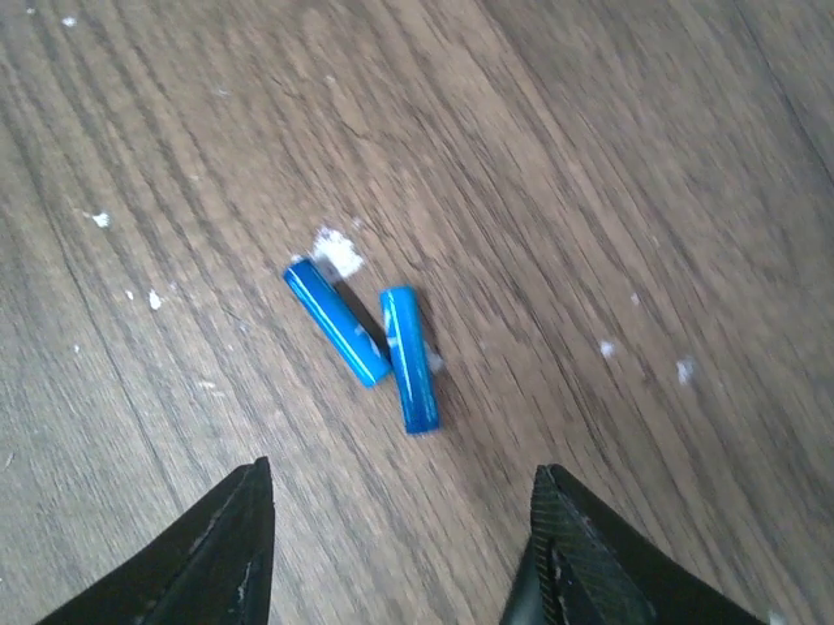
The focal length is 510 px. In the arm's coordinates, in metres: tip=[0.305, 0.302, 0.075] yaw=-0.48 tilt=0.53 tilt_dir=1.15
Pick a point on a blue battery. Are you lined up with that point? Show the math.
Blue battery: pixel (319, 298)
Spot straight below the gripper: (428, 443)
Offset right in the picture ≈ -0.032 m
Offset up in the picture ≈ 0.043 m
Picture right, in the arm's axes = (cos(yaw), sin(yaw)) = (cos(-0.48), sin(-0.48)) = (0.887, -0.462)
Picture up, in the arm's axes = (-sin(yaw), cos(yaw)) = (0.462, 0.887)
Move = offset right × picture right + offset up × picture up = -0.032 × (0.887, -0.462) + 0.043 × (0.462, 0.887) = (-0.009, 0.053) m
New position = tip + move = (0.305, 0.302) + (-0.009, 0.053) = (0.296, 0.355) m
Length of the move = √((-0.009)² + 0.053²) = 0.054 m
Lined up (within 0.02 m)? 0.054 ≥ 0.02, so no
